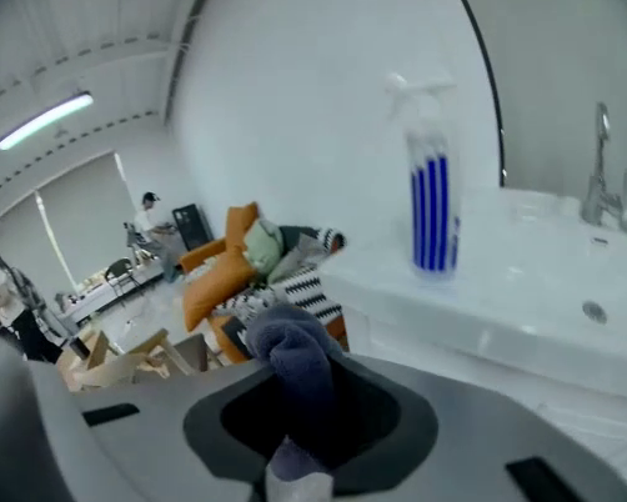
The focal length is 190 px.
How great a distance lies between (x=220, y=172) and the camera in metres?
1.60

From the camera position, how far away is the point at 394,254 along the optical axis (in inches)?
10.94

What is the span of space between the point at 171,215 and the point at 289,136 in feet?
9.35

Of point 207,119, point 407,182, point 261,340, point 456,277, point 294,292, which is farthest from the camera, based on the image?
point 207,119

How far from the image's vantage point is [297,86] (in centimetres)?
67.9

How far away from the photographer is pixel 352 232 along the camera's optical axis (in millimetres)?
846

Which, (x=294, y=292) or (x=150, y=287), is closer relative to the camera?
(x=294, y=292)

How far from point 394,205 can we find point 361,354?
524 millimetres

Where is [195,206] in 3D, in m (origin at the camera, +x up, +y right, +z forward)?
(0.715, -1.868, 2.688)

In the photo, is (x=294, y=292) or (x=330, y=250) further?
(x=330, y=250)

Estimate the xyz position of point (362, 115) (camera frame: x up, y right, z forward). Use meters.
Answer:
(0.473, 0.169, 0.567)

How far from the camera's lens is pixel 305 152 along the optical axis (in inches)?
32.71

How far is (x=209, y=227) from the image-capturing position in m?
2.81

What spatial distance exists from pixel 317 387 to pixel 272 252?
1033 millimetres

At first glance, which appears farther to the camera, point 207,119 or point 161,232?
point 161,232

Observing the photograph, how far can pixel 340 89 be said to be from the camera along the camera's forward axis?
0.57 meters

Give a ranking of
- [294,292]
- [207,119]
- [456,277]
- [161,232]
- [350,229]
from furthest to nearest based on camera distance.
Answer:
[161,232], [207,119], [350,229], [294,292], [456,277]

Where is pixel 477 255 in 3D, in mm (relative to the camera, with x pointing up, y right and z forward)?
(-4, 243, 226)

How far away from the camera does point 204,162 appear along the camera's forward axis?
1.83 meters

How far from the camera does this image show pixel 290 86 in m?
0.70

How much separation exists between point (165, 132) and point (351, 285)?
380.2cm

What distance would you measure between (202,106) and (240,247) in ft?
4.57

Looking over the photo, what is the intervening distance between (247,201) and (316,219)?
0.76m
